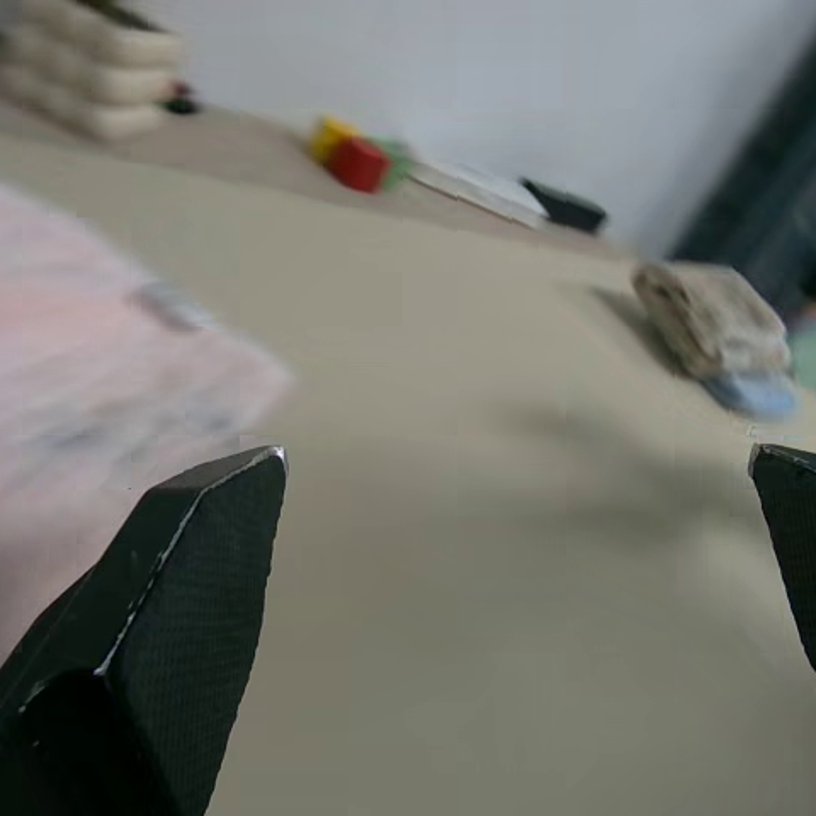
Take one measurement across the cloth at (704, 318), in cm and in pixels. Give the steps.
Real size ≈ 13.2 cm
Opposite edges: (655, 323), (774, 312)
Size in the image = √((774 − 655)² + (323 − 312)²) = 120 px
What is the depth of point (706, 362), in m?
0.643
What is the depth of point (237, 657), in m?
0.081
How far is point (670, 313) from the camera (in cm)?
68.4
